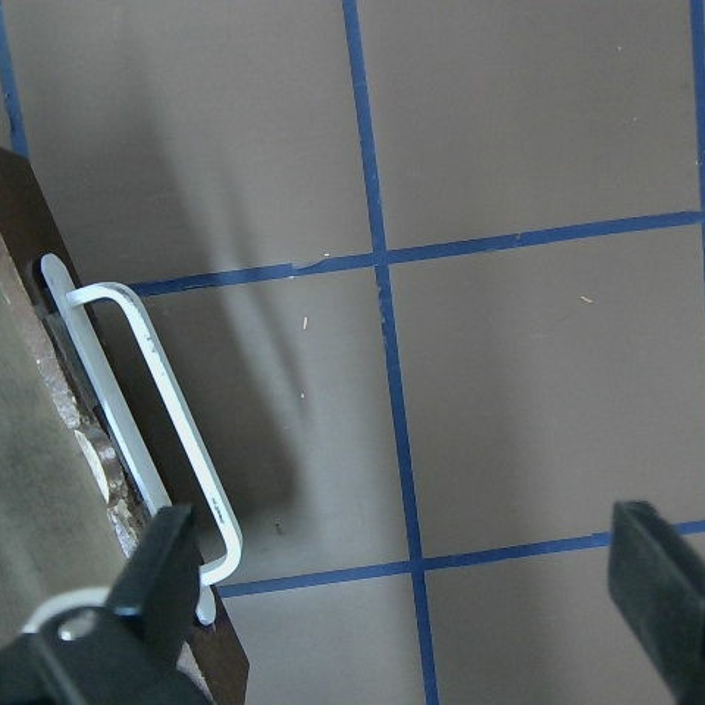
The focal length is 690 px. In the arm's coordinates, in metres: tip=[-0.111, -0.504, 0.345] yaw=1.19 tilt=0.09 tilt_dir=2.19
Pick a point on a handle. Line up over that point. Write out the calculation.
Handle: pixel (184, 413)
Going straight down, the gripper lands at: (357, 342)
Offset right in the image ≈ -0.092 m
Offset up in the image ≈ -0.015 m
Image right, in the arm's axes = (cos(yaw), sin(yaw)) = (cos(1.19), sin(1.19)) = (0.372, 0.928)
Image up, in the arm's axes = (-sin(yaw), cos(yaw)) = (-0.928, 0.372)
Move = offset right × image right + offset up × image up = -0.092 × (0.372, 0.928) + (-0.015) × (-0.928, 0.372) = (-0.020, -0.091) m
New position = tip + move = (-0.111, -0.504) + (-0.020, -0.091) = (-0.131, -0.595) m
Distance to move = √((-0.020)² + (-0.091)²) = 0.093 m
Already lined up (within 0.02 m)? 0.093 ≥ 0.02, so no
